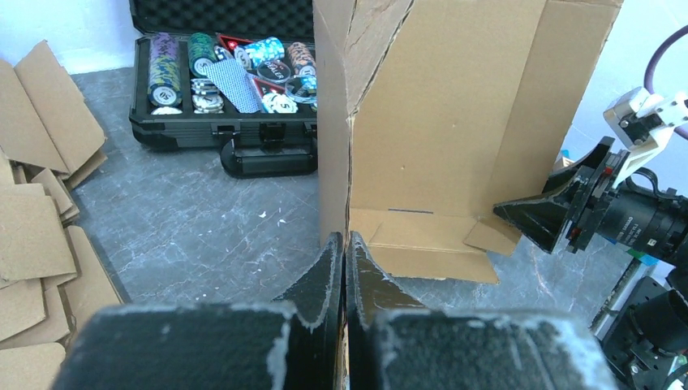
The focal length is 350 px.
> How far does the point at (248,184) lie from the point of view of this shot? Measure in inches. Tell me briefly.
That's 18.0 inches.
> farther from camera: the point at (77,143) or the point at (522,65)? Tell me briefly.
the point at (77,143)
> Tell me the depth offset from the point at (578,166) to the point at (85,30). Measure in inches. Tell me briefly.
Roughly 5.1 inches farther from the camera.
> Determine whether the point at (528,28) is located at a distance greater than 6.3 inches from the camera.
Yep
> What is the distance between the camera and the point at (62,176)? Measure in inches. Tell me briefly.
Looks like 14.4 inches.
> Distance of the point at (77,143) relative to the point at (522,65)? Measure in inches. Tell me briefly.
18.4 inches
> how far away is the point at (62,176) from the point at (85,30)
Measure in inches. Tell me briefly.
Close to 10.3 inches.
